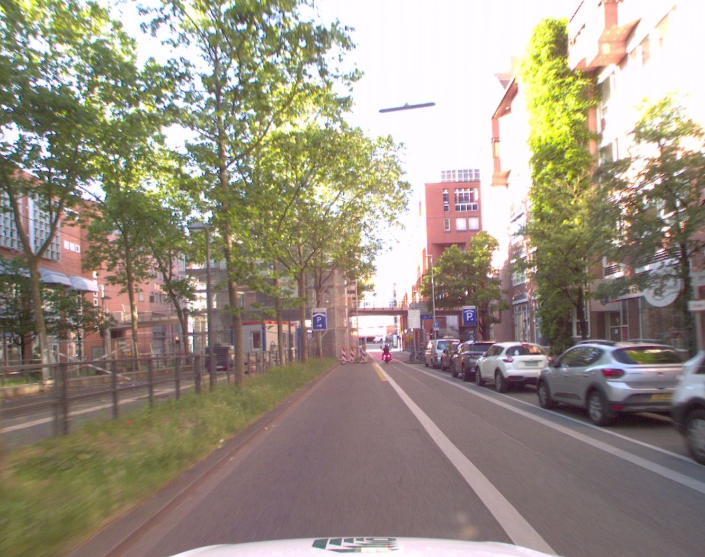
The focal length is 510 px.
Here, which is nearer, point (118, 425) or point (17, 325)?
point (118, 425)

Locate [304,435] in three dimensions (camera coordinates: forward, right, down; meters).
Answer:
(8.58, -0.83, 2.67)

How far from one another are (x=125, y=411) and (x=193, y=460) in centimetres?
368

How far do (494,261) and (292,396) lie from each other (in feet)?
133

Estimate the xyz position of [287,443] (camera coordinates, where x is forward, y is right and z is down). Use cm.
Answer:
(794, -105, 261)

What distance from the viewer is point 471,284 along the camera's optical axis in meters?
47.8

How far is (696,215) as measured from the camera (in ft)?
50.0

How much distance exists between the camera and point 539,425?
9.31 metres

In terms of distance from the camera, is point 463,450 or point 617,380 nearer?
point 463,450

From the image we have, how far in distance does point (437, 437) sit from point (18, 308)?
40720 millimetres

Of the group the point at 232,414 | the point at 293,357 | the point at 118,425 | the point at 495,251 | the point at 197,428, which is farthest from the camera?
the point at 495,251

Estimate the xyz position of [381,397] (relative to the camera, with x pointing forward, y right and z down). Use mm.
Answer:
(14871, 851, 3492)

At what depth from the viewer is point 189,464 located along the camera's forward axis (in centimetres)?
601

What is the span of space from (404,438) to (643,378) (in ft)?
14.2

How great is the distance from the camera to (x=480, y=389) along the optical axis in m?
16.8

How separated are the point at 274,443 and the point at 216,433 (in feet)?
3.00

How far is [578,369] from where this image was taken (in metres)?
10.2

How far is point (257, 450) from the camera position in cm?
729

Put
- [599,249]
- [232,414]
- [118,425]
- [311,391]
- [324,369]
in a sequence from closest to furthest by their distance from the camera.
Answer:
[118,425] < [232,414] < [311,391] < [599,249] < [324,369]

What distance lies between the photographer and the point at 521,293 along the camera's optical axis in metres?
42.5

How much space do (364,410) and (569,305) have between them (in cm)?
1753

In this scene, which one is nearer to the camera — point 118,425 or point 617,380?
point 118,425

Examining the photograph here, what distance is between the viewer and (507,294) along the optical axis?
42756mm
